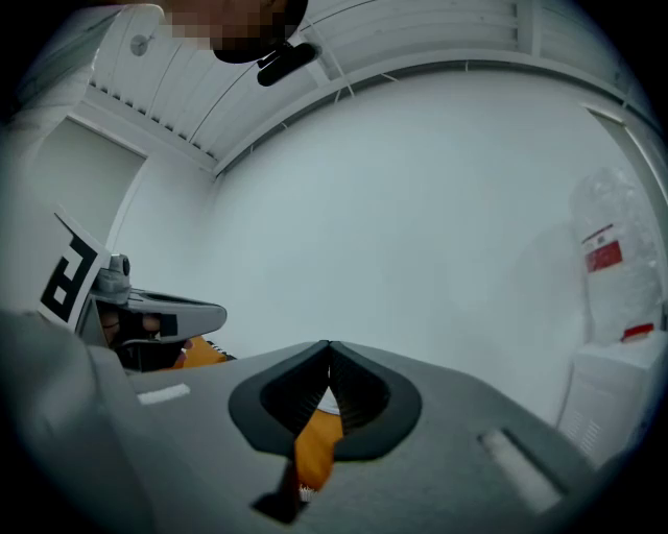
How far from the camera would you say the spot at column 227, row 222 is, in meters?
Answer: About 1.249 meters from the camera.
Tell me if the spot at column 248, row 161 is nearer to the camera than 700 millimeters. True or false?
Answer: False.
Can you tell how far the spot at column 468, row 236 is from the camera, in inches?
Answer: About 16.4 inches.
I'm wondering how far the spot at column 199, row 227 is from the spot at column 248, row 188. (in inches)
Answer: Best guess: 40.6 inches.
